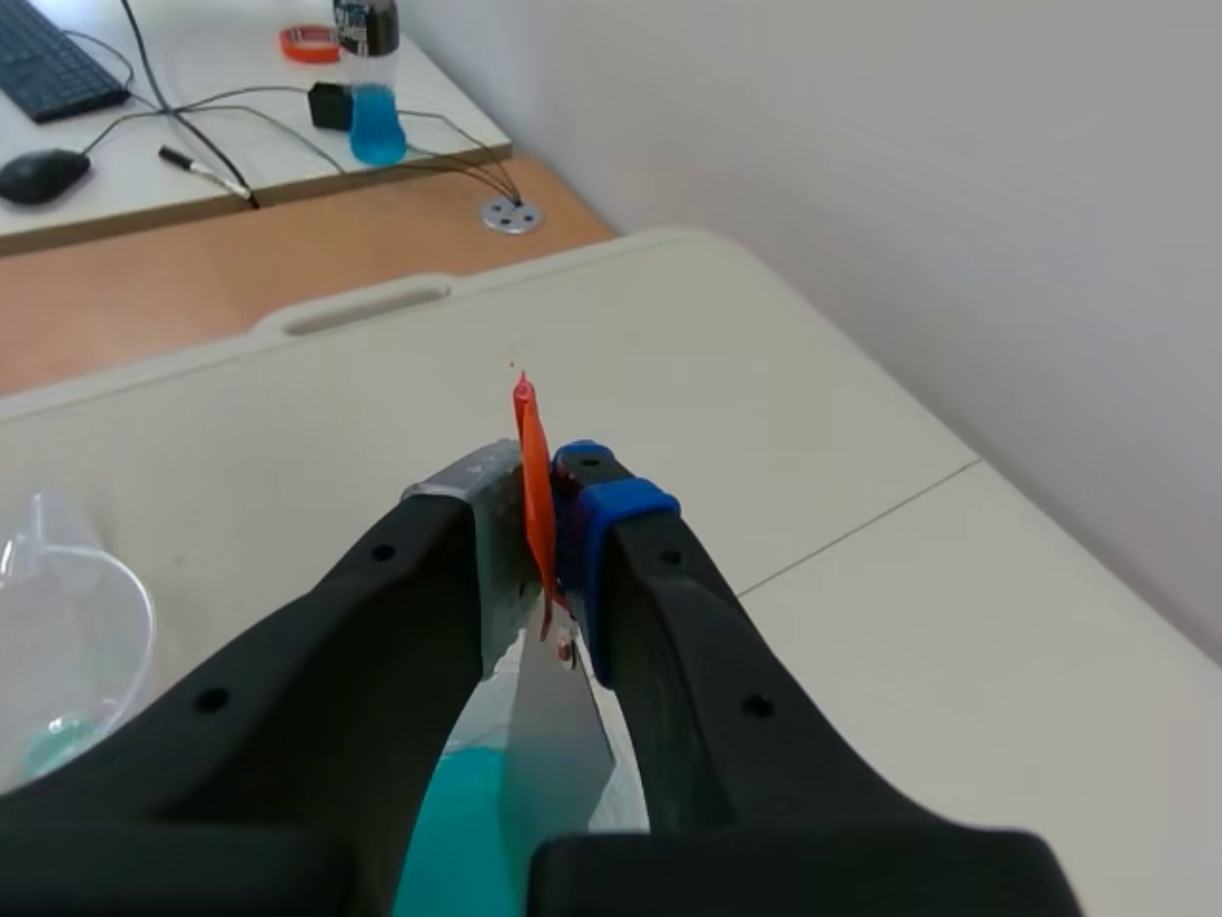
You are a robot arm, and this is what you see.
Give me the longest visible dimension of the blue solution near [379, 142]. Round it. Answer: about 0.09 meters
Tell me how wide the blue solution near [379, 142] is. Round it. Answer: about 0.06 meters
How much distance lies between the blue solution near [379, 142] and the keyboard near [52, 81], point to point? Round it. Answer: about 0.40 meters
